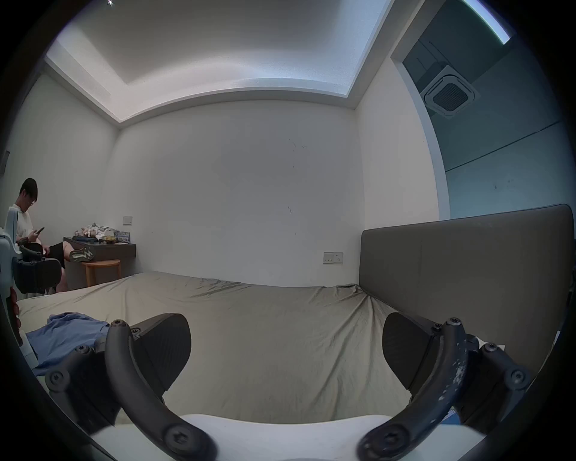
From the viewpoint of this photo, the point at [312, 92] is 135.8 cm away.
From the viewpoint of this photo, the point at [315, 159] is 146.8 cm away.
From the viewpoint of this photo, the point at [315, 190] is 145.4 cm away.
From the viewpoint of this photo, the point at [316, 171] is 146.3 cm away.
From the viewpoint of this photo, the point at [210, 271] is 137.9 cm away.
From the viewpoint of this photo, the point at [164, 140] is 140.5 cm away.
